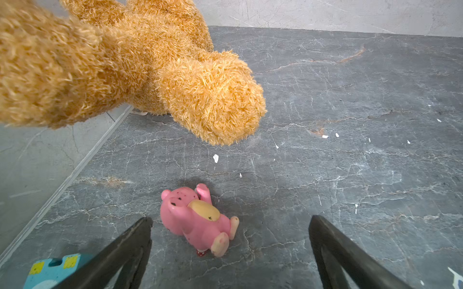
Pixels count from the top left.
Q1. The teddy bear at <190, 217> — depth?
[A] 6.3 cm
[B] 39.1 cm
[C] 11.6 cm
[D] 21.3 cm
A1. C

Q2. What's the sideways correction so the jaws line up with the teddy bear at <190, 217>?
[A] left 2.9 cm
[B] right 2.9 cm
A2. A

